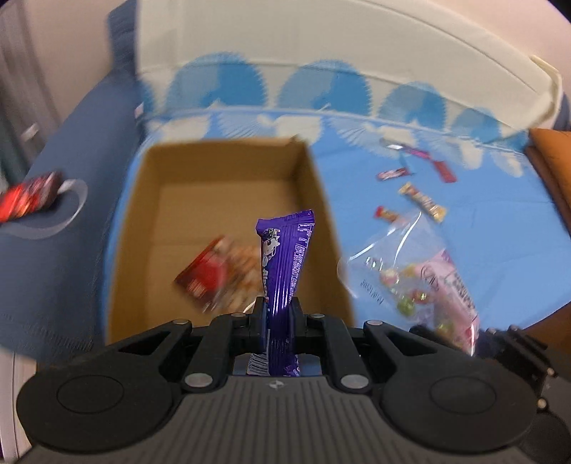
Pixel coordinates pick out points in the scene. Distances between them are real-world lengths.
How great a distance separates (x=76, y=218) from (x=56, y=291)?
4.59 inches

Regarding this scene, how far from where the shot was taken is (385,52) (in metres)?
0.546

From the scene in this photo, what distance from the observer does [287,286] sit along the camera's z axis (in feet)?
0.467

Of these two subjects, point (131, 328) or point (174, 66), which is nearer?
point (131, 328)

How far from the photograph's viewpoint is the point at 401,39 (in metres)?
0.513

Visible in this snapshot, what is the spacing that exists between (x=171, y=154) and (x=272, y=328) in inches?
15.54

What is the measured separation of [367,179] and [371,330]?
0.540m

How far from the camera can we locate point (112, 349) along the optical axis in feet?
0.213

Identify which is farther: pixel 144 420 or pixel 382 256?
pixel 382 256

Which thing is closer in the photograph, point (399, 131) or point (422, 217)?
point (422, 217)

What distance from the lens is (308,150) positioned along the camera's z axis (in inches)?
16.69

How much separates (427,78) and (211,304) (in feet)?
2.696

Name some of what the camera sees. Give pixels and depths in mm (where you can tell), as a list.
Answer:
- open cardboard box (314, 199): 405 mm
- blue bedspread (482, 231): 516 mm
- red snack packet (211, 275): 380 mm
- purple snack bar (286, 256): 150 mm
- orange cushion (553, 156)

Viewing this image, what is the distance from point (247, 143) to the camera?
431 millimetres

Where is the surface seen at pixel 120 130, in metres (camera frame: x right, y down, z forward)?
(-0.348, -0.236, 0.473)

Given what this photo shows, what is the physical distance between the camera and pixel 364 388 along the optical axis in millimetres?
55

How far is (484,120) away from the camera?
2.218 feet

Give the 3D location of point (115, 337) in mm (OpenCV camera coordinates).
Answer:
(-186, 113, 246)
